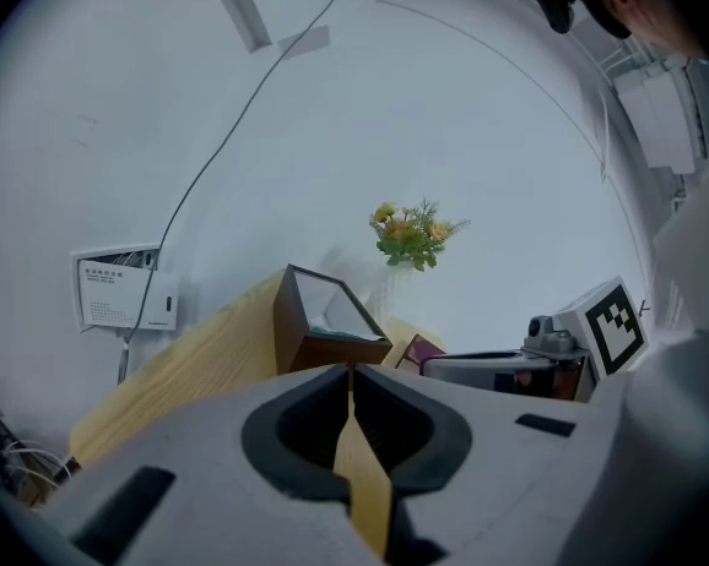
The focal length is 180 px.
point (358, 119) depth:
47 cm
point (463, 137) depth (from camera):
49 cm
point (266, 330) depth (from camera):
28 cm
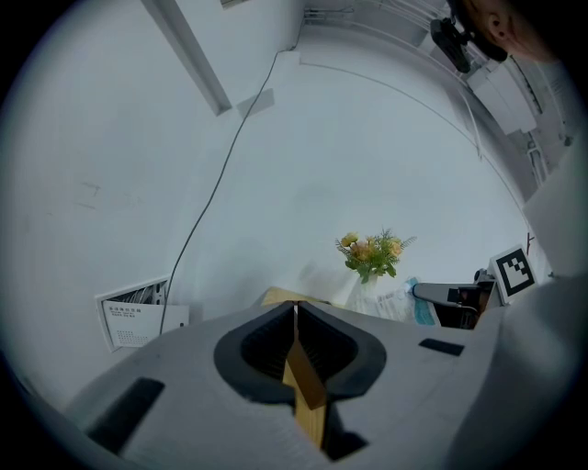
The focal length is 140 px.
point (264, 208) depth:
55 cm
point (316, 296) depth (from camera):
54 cm
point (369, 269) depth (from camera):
34 cm
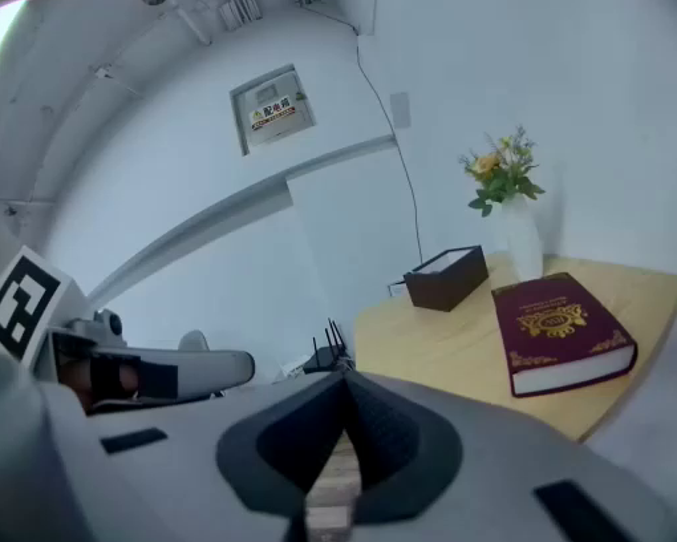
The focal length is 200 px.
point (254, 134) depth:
104 cm
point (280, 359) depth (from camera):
122 cm
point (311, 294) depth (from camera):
117 cm
